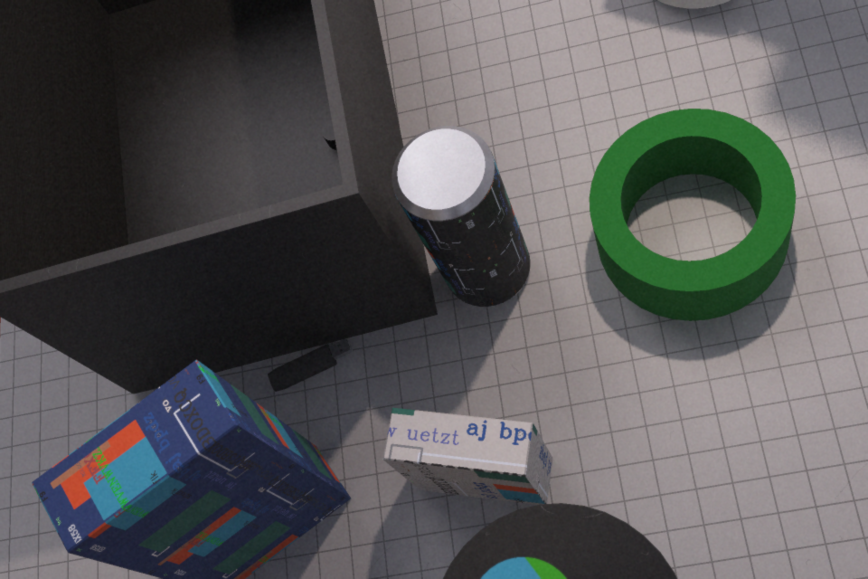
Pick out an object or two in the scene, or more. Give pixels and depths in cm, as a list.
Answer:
- box (190, 484): 50.6 cm

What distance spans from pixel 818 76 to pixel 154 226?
43.3 cm

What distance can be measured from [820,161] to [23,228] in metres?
0.455

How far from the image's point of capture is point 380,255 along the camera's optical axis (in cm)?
58.7

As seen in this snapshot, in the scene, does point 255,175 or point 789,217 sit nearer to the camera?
point 789,217

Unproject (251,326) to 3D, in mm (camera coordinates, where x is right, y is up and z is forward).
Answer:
(-104, -21, 640)

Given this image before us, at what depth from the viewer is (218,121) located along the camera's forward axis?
0.760m

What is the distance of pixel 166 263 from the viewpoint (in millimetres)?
551

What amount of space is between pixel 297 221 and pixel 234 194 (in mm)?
213

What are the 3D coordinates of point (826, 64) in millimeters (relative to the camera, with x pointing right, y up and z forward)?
(239, 137, 679)

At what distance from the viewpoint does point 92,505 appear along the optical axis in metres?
0.490

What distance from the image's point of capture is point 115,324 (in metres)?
0.604

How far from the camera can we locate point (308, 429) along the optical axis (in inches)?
26.32

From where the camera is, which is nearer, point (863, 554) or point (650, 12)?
point (863, 554)

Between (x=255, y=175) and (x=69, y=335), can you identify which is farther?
(x=255, y=175)

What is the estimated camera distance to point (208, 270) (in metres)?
0.566

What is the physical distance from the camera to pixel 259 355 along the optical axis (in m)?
0.684

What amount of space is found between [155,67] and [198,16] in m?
0.048
